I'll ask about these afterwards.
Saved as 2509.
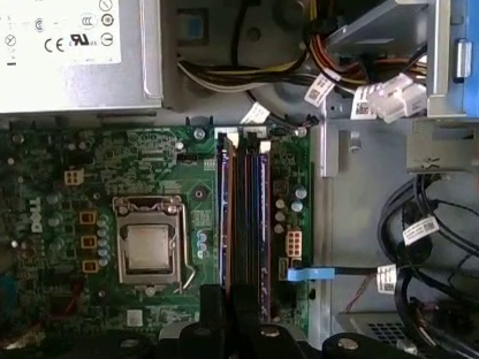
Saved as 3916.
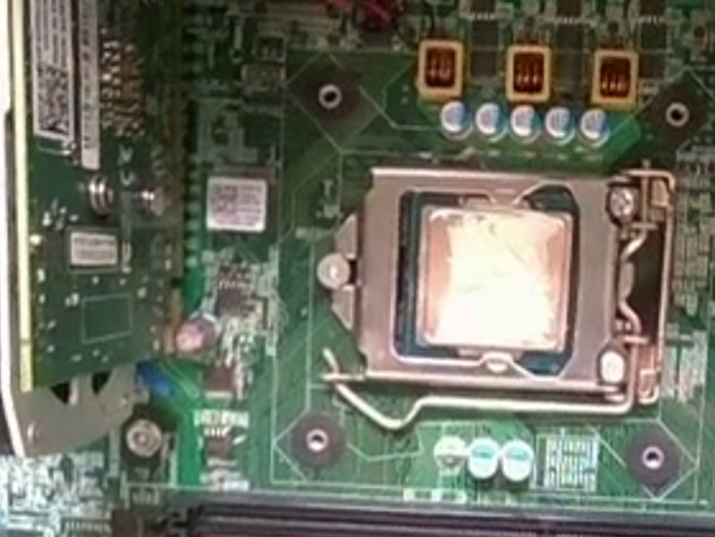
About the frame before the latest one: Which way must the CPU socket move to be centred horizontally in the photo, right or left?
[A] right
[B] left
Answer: [A] right
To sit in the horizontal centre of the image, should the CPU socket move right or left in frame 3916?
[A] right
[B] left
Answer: [B] left
